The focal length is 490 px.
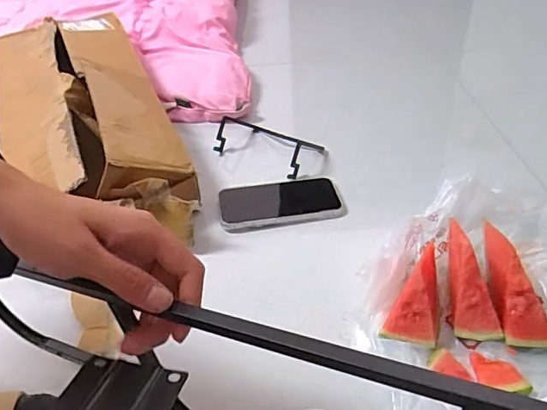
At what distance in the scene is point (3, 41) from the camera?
0.95m

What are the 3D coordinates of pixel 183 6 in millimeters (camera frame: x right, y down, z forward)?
(-208, -460, 1133)

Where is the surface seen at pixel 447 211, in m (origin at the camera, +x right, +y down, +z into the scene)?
(0.209, 0.008, 0.582)

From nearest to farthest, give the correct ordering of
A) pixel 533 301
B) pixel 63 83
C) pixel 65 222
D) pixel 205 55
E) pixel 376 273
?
pixel 65 222, pixel 533 301, pixel 376 273, pixel 63 83, pixel 205 55

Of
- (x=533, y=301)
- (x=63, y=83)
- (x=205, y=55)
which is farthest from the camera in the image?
(x=205, y=55)

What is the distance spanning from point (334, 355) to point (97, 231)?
15.9 cm

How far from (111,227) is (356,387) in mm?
270

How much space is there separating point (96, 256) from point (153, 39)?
88.5 cm

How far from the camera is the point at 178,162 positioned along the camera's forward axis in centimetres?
62.1

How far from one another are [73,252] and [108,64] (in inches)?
21.77

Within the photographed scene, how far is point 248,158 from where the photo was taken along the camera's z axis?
806 millimetres

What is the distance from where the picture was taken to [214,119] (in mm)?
853

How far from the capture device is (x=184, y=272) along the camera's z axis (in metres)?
0.32

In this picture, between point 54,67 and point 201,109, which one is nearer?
point 54,67

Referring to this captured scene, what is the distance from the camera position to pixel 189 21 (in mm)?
1100

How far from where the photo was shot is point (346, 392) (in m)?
0.44

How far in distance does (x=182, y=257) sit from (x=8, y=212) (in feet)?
0.35

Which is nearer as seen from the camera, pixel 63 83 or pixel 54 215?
pixel 54 215

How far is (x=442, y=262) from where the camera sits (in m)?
0.56

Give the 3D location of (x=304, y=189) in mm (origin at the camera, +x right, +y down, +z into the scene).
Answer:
(44, -21, 687)

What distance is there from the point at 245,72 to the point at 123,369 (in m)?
0.73

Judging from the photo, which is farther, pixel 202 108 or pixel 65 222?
pixel 202 108

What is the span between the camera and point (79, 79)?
0.73 m
